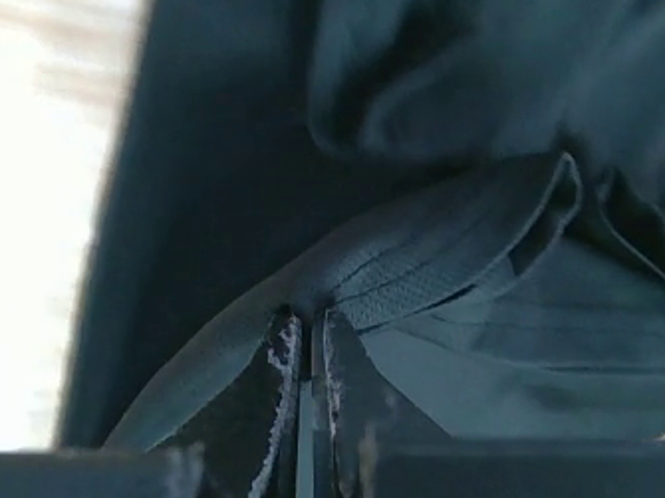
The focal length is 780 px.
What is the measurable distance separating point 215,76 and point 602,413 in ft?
0.54

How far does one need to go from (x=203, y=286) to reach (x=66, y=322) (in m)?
0.04

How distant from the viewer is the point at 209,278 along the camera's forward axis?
22.1 cm

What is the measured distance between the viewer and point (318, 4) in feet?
0.62

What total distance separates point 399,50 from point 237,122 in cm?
4.7

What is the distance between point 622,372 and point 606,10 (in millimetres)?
108

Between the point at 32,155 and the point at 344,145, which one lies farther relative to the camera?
the point at 344,145

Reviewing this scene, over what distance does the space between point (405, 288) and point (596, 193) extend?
10.9 cm

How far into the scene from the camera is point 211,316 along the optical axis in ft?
0.74

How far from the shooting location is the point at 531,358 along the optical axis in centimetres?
22.7

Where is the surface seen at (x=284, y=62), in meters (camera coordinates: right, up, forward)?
(-0.012, 0.048, 0.198)

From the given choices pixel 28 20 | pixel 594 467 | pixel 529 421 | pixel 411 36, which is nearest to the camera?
pixel 594 467

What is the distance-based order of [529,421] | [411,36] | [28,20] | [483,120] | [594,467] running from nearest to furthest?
[594,467]
[28,20]
[411,36]
[483,120]
[529,421]

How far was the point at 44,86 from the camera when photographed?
177 mm

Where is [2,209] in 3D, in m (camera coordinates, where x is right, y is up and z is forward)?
(-0.081, 0.010, 0.189)

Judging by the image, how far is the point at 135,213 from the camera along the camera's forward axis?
20.4 cm

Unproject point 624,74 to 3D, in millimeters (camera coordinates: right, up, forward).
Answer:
(94, 56, 247)

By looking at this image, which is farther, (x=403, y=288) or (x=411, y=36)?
(x=411, y=36)

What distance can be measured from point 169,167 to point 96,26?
0.04 metres

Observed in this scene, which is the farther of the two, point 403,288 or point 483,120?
point 483,120

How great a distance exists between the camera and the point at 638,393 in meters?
0.24

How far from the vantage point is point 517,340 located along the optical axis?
0.744 feet

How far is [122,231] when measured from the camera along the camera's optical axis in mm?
206
